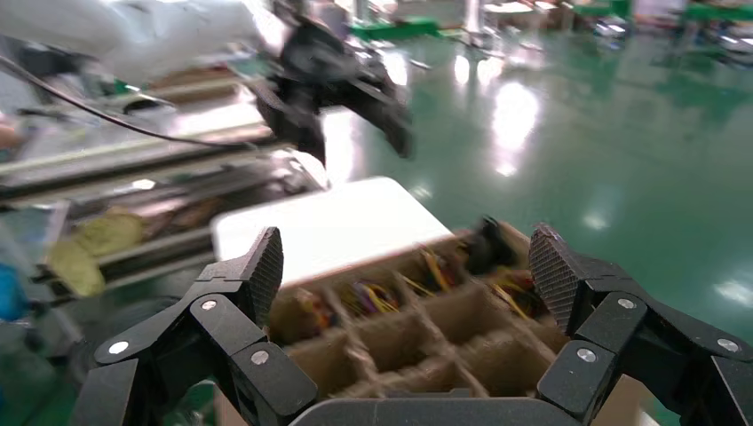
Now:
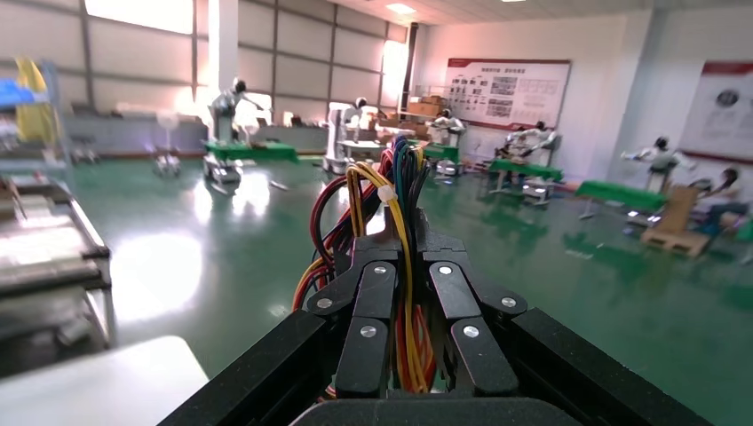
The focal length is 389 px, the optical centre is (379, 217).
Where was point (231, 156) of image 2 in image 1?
[374, 36]
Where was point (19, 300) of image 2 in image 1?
[267, 149]
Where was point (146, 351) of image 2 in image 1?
[371, 186]
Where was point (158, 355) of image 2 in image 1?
[381, 189]
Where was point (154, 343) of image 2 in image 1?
[374, 181]
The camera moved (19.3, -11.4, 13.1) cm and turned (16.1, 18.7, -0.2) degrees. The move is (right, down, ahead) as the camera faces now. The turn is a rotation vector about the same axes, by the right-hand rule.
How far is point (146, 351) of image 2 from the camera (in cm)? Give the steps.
Same point in image 1: (371, 186)
Lens distortion: small
Without the rotation = (371, 186) rotated by (-16.1, -18.7, 0.2) degrees = (236, 299)
Shift in x = 236 - 146 = 90 px
Pixels from centre = 236 - 379 = -143 px
Depth = (focal length · move right - pixels from centre · move ahead) / shift = (389 · 19.3 - (-143) · 13.1) / 90 = (7507.7 - (-1873.3)) / 90 = 9381 / 90 = 104.2 cm
